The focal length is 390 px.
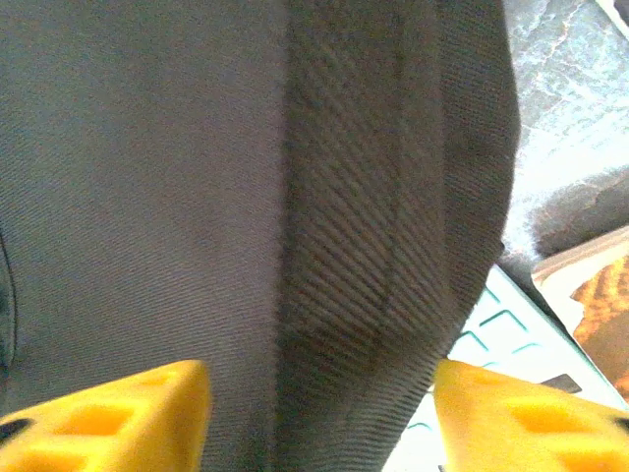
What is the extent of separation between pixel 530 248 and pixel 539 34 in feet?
0.285

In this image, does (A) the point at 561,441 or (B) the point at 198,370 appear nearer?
(A) the point at 561,441

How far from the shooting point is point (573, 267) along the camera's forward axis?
14.0 cm

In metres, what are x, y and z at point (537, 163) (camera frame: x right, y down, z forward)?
(0.089, -0.028, 0.155)

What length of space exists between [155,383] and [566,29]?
0.542 ft

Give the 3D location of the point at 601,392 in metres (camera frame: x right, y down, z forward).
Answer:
(0.136, 0.077, 0.182)

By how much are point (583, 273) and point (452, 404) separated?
8.9 cm

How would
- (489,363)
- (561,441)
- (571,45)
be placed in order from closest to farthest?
(561,441)
(571,45)
(489,363)

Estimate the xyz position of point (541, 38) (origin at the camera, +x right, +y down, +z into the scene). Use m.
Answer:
(0.080, -0.069, 0.136)

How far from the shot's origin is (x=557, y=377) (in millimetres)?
189

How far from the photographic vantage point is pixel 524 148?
154 millimetres

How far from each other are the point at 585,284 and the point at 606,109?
2.49 inches

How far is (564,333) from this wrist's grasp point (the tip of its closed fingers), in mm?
142

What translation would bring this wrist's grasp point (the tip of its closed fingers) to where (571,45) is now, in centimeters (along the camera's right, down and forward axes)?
(8.8, -10.1, 4.0)

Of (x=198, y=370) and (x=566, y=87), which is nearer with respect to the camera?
(x=198, y=370)

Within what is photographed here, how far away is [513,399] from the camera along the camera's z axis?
0.071 metres

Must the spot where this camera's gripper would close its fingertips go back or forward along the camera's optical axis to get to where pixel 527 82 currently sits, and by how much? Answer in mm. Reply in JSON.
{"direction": "forward", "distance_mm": 50}

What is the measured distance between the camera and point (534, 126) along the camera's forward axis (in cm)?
14.9

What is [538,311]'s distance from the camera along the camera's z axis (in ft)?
0.580

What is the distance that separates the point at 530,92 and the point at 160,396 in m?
0.157

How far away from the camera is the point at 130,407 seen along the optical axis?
0.230 feet

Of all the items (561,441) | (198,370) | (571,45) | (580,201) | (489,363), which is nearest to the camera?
(561,441)

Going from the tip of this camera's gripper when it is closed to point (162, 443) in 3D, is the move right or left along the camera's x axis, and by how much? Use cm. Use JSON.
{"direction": "left", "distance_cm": 2.9}

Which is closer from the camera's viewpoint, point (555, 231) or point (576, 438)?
point (576, 438)

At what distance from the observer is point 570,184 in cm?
15.2

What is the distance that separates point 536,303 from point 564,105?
90 mm

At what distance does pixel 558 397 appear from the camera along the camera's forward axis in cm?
7.0
